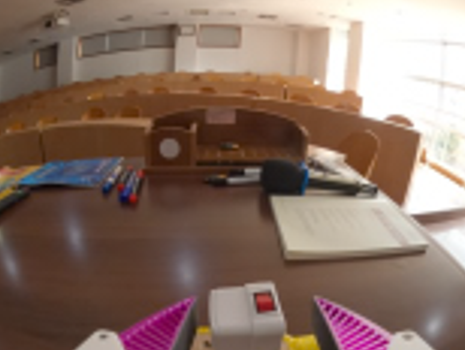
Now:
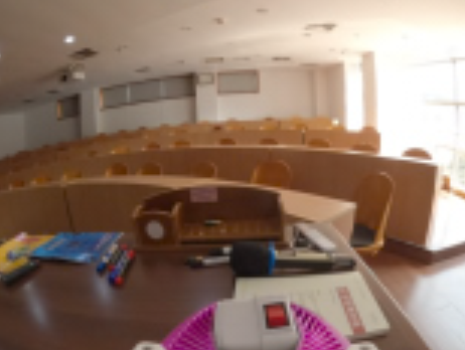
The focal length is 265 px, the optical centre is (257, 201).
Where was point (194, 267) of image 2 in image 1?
[217, 185]
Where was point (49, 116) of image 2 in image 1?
[26, 66]
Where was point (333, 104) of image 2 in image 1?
[314, 66]
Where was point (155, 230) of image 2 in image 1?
[169, 149]
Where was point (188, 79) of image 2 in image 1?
[169, 31]
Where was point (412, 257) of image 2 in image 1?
hidden
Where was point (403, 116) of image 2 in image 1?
[384, 85]
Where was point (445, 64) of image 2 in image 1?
[434, 44]
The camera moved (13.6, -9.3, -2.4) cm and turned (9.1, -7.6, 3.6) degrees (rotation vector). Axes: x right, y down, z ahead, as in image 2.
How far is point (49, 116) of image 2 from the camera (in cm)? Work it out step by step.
Same point in image 1: (26, 66)
Lens distortion: too large to triangulate
Estimated depth ≈ 593.3 cm
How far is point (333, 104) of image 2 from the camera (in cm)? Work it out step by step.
Same point in image 1: (314, 66)
Lens distortion: too large to triangulate
Estimated depth ≈ 647.1 cm
